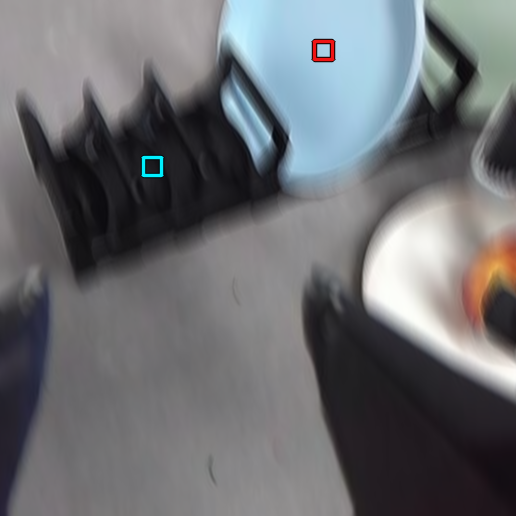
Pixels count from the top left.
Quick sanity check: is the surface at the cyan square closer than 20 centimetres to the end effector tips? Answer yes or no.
no

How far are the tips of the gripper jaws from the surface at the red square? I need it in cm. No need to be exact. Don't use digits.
forty-four centimetres

